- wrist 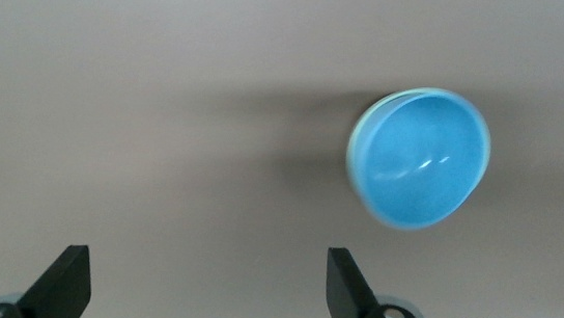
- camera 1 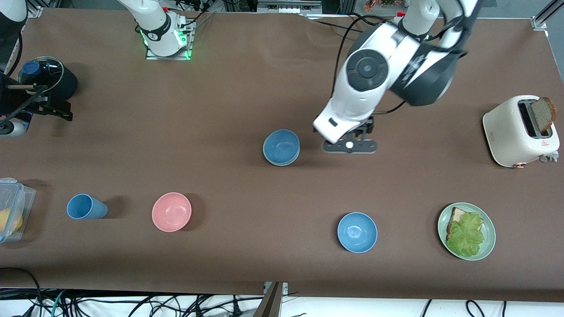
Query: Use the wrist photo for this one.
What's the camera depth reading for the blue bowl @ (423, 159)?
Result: 43.4 centimeters
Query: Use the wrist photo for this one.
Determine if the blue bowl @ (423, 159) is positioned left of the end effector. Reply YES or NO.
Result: NO
